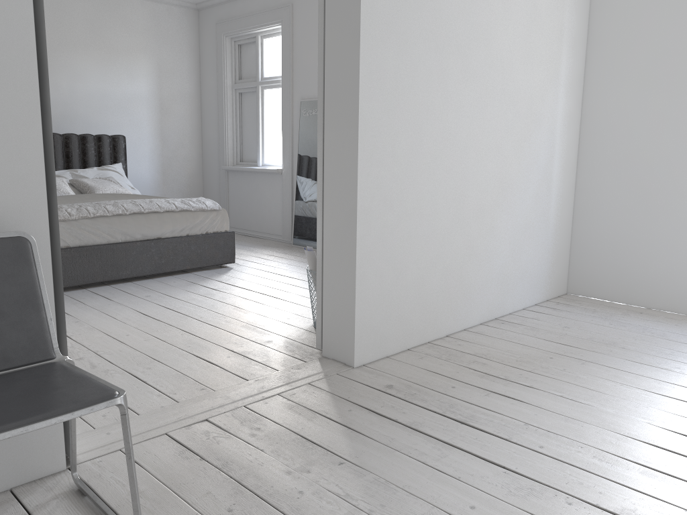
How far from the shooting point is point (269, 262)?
217 inches

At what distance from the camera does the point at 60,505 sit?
1.73 m

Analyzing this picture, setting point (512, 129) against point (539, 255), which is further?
point (539, 255)

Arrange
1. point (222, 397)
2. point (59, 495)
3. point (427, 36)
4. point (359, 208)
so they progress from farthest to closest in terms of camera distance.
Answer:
point (427, 36)
point (359, 208)
point (222, 397)
point (59, 495)

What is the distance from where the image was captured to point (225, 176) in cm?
741

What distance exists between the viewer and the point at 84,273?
4334mm

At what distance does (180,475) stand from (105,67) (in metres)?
6.02

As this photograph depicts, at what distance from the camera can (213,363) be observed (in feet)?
9.47

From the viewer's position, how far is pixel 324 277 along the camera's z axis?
2939 mm

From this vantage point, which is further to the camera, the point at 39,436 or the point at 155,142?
the point at 155,142

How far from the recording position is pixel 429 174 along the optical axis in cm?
307

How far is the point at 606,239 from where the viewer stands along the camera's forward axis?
420cm

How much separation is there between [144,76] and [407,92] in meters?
5.16

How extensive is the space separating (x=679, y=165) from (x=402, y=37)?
7.17 feet

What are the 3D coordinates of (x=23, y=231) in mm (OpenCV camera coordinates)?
(-884, -66, 1641)

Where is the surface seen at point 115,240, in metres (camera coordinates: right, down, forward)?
(-1.72, -0.11, 4.48)

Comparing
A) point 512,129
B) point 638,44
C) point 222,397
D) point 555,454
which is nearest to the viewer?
point 555,454

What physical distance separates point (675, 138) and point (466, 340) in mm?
1969

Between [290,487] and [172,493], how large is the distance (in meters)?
0.36

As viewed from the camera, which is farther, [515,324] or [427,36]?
[515,324]

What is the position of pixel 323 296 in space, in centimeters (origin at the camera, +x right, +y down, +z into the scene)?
(-10, 21, 296)

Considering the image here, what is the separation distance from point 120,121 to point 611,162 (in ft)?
17.6

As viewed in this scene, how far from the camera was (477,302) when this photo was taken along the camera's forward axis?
3576mm
